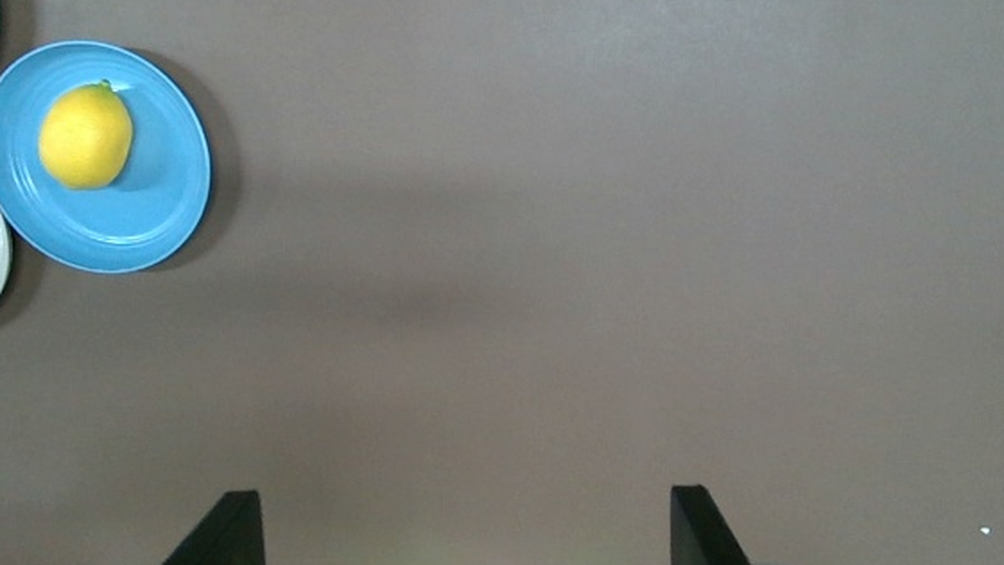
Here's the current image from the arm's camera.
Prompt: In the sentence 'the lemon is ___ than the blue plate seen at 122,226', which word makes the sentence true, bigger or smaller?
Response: smaller

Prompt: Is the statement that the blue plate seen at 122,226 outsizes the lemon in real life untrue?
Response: no

